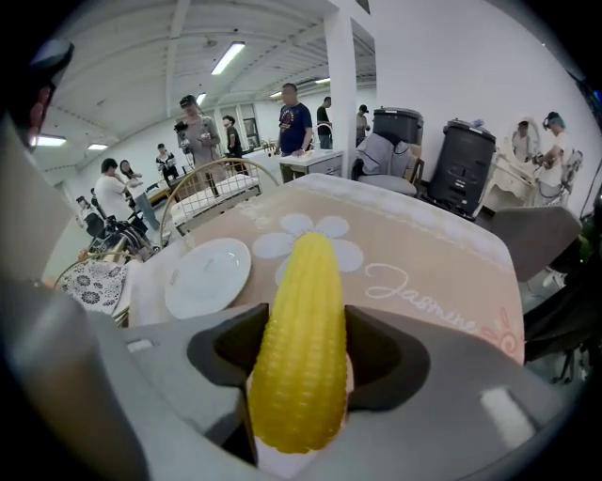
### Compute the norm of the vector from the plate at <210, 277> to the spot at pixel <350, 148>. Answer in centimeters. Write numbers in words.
Two hundred one centimetres

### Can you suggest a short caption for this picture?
Corn in the gripper's grasp

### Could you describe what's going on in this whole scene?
A gripper holds a yellow ear of corn over a table covered with a flower-patterned cloth, with a white plate nearby. Behind it is a bright white room where several people stand or sit among furniture, including a bed-like frame with curved rails. Large black bins or cases stand near the wall on the right.

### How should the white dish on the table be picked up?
Grip it gently by the rim and keep it level so it doesn't slip or chip.

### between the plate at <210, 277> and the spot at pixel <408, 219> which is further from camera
The spot at pixel <408, 219>

